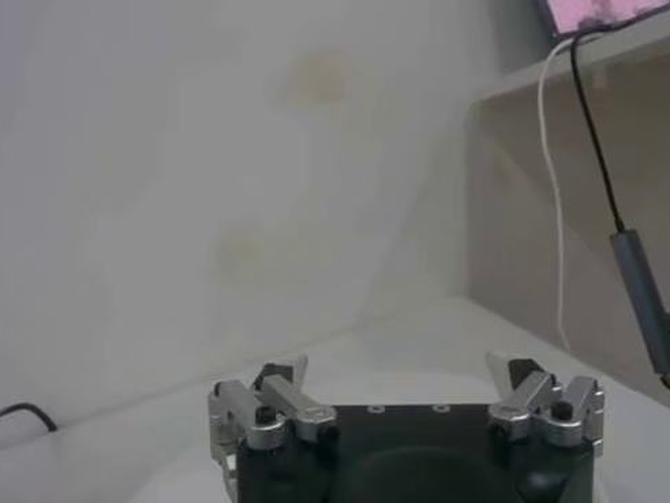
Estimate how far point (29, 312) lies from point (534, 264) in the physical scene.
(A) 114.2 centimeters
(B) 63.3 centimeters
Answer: B
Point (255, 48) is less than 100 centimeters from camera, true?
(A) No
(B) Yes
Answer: B
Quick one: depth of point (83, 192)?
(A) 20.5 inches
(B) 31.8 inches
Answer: A
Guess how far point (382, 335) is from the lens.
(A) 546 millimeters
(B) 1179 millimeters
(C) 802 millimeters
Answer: A
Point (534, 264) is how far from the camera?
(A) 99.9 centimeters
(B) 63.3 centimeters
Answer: B
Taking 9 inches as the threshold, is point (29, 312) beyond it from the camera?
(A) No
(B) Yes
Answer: B
